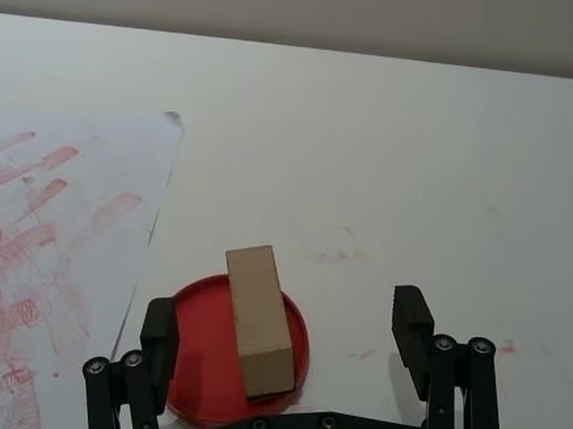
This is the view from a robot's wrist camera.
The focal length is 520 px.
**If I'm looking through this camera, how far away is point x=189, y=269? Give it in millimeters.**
242

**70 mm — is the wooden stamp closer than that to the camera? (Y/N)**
N

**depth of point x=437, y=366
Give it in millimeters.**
148

